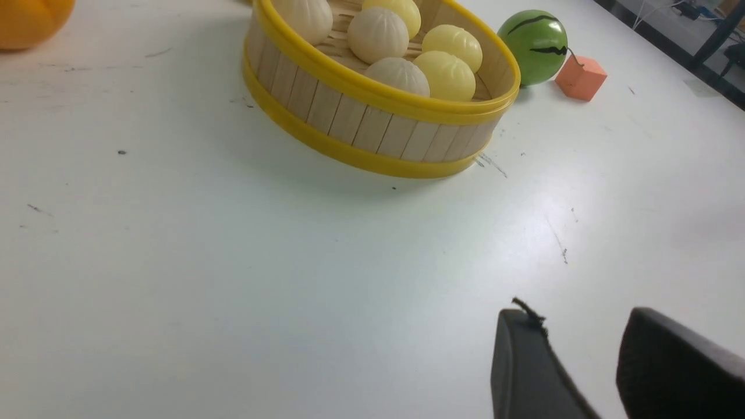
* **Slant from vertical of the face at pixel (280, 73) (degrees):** 2 deg
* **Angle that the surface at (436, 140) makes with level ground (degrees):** 87 deg
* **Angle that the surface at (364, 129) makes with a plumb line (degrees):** 4 deg
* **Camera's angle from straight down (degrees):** 50 deg
